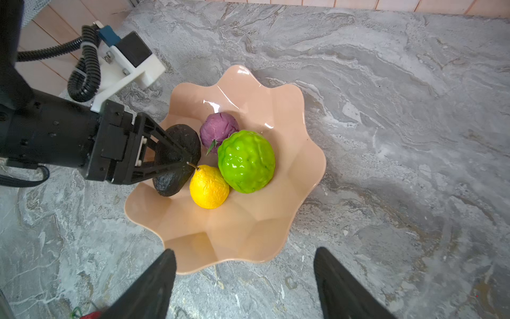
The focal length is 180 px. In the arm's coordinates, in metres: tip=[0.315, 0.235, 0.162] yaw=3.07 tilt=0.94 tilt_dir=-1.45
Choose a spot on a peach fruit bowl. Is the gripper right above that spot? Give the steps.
Peach fruit bowl: at (234, 237)
Going straight down, the gripper lands at: (262, 253)
Offset right in the image: about -0.036 m
Offset up in the image: about 0.014 m
Image right, in the arm's axes = (cos(yaw), sin(yaw)) = (cos(3.07), sin(3.07)) = (-0.997, 0.072)
Image up, in the arm's axes = (-sin(yaw), cos(yaw)) = (-0.072, -0.997)
Move = offset right * image right + offset up * image up = -0.036 * (-0.997, 0.072) + 0.014 * (-0.072, -0.997) = (0.035, -0.017) m
Target = tip + move = (0.315, 0.235) + (0.035, -0.017) = (0.350, 0.218) m
Distance to move = sqrt(0.035^2 + (-0.017)^2) = 0.039 m
Lined up (within 0.02 m)? 0.039 >= 0.02, so no
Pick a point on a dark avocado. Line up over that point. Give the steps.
Dark avocado: at (169, 185)
Going straight down, the gripper lands at: (262, 253)
Offset right in the image: about -0.116 m
Offset up in the image: about 0.073 m
Image right, in the arm's axes = (cos(yaw), sin(yaw)) = (cos(3.07), sin(3.07)) = (-0.997, 0.072)
Image up, in the arm's axes = (-sin(yaw), cos(yaw)) = (-0.072, -0.997)
Move = offset right * image right + offset up * image up = -0.116 * (-0.997, 0.072) + 0.073 * (-0.072, -0.997) = (0.110, -0.081) m
Target = tip + move = (0.315, 0.235) + (0.110, -0.081) = (0.425, 0.154) m
Distance to move = sqrt(0.110^2 + (-0.081)^2) = 0.137 m
Lined up already (within 0.02 m)? 0.137 >= 0.02, so no
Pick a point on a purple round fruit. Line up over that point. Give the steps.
Purple round fruit: at (217, 128)
Going straight down, the gripper lands at: (262, 253)
Offset right in the image: about -0.054 m
Offset up in the image: about 0.141 m
Image right, in the arm's axes = (cos(yaw), sin(yaw)) = (cos(3.07), sin(3.07)) = (-0.997, 0.072)
Image up, in the arm's axes = (-sin(yaw), cos(yaw)) = (-0.072, -0.997)
Move = offset right * image right + offset up * image up = -0.054 * (-0.997, 0.072) + 0.141 * (-0.072, -0.997) = (0.044, -0.144) m
Target = tip + move = (0.315, 0.235) + (0.044, -0.144) = (0.359, 0.091) m
Distance to move = sqrt(0.044^2 + (-0.144)^2) = 0.151 m
Lined up already (within 0.02 m)? 0.151 >= 0.02, so no
